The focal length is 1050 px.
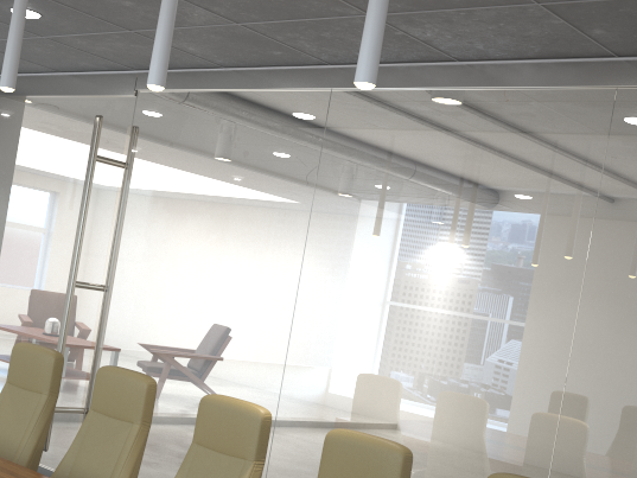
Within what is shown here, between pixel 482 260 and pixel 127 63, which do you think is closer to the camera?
pixel 482 260

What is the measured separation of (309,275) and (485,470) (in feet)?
5.94

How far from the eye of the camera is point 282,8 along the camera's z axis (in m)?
5.96

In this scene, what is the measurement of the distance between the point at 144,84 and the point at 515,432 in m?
4.17

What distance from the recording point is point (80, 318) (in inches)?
335

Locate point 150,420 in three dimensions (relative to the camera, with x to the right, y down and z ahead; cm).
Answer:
(-87, 94, 536)

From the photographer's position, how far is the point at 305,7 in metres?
5.87

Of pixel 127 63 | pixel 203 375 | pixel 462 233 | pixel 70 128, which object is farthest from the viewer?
pixel 70 128

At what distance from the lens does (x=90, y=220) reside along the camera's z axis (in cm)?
859

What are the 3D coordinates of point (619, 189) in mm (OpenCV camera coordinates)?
(1613, -262, 5805)

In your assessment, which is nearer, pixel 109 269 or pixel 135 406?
pixel 135 406

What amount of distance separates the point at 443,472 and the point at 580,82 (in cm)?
236

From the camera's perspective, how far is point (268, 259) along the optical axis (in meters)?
7.31

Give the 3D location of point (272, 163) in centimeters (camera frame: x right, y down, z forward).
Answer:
(-33, -53, 742)

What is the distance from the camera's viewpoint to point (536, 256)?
19.8 feet

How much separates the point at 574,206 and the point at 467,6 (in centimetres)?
132

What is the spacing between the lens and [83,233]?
837 cm

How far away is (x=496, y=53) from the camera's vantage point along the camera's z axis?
6220 mm

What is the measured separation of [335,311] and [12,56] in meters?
2.96

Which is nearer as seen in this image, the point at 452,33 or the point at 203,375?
the point at 452,33

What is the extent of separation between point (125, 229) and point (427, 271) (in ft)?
9.43

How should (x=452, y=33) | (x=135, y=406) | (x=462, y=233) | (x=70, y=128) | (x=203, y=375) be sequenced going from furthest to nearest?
(x=70, y=128) > (x=203, y=375) > (x=462, y=233) > (x=452, y=33) > (x=135, y=406)

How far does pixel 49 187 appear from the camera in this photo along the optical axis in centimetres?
901
